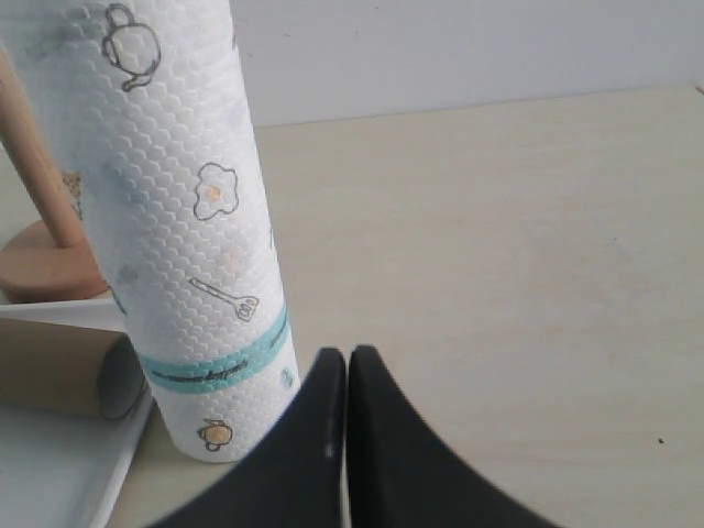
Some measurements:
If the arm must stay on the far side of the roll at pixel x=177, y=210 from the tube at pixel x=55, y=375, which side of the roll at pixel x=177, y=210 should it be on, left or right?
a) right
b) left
a) right

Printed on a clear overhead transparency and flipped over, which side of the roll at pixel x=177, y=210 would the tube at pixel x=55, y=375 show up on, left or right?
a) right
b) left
a) right

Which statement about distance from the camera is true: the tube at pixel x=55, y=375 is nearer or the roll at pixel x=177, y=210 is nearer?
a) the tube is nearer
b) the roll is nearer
b) the roll is nearer

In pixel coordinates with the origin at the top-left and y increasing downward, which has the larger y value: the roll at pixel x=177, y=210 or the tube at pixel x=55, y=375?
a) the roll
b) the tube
b) the tube

